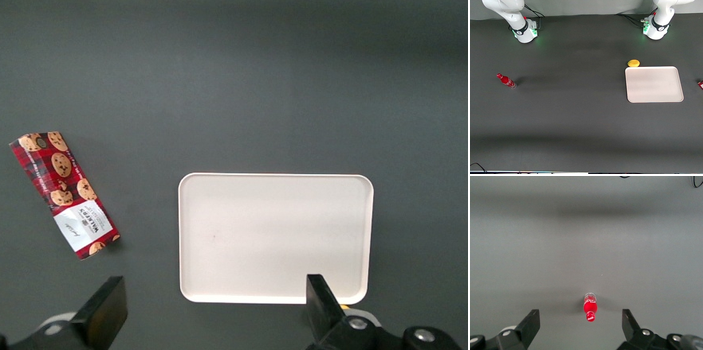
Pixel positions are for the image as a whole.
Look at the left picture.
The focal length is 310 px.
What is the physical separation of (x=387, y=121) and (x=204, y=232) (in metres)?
0.414

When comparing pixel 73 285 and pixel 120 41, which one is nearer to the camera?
pixel 120 41

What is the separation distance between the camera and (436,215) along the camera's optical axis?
60.2 centimetres

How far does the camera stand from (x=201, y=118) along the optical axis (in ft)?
1.953

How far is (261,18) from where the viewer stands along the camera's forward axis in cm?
57.3

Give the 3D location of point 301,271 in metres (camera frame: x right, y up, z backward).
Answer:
(0.137, -0.196, -0.622)

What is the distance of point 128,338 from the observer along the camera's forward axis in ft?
2.130

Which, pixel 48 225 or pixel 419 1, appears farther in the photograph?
pixel 48 225

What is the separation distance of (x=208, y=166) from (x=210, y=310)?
0.984 feet

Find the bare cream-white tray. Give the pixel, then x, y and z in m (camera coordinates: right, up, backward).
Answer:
(276,236), at (0.084, -0.123, -0.616)

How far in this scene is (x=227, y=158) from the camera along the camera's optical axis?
0.602 metres

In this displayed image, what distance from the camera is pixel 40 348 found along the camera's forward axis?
0.094 meters

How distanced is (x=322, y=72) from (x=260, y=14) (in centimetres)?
15.8

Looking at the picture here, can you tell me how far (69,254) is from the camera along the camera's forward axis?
634 mm

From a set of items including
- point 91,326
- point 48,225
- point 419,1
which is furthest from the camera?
point 48,225

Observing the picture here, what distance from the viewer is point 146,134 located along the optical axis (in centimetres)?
60.2

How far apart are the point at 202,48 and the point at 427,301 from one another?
673mm

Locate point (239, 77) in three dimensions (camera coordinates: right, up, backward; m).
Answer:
(0.010, 0.184, -0.585)
